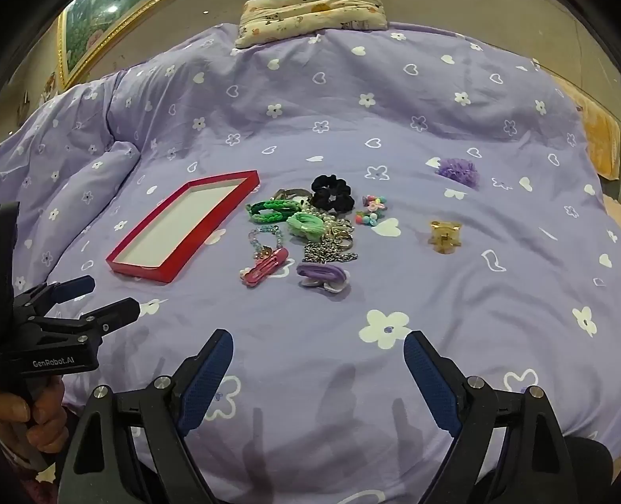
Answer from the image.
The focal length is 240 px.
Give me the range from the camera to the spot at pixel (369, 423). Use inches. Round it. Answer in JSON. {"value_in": 5}
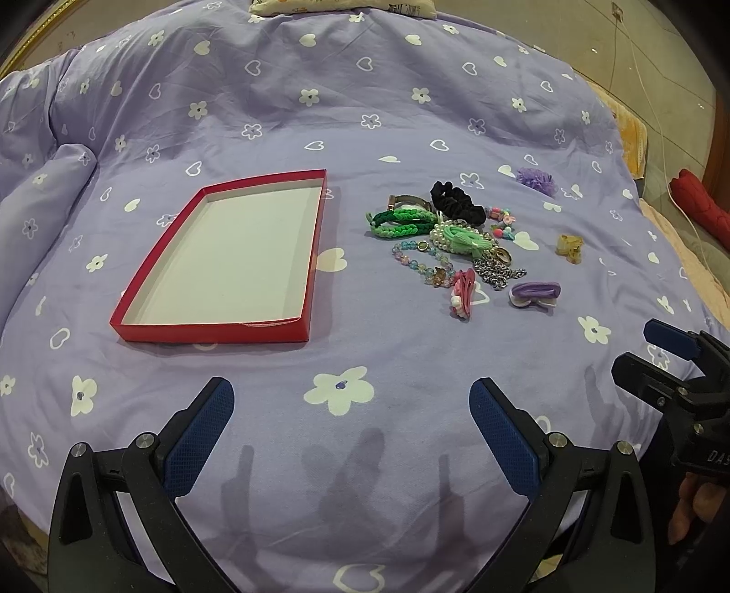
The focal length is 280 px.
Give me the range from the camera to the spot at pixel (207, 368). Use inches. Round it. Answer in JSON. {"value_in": 8}
